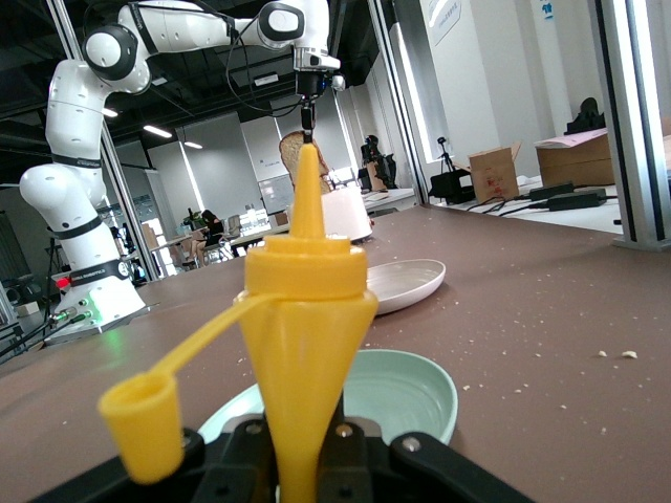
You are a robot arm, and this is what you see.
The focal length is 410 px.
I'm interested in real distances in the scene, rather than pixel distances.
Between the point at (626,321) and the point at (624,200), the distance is 24.1 centimetres.
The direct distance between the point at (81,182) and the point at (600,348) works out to 102.7 centimetres.
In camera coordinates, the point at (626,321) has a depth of 35.4 centimetres.
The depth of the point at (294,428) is 11.2 centimetres.
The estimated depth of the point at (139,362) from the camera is 62.8 centimetres.
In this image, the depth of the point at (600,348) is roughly 32.4 centimetres.
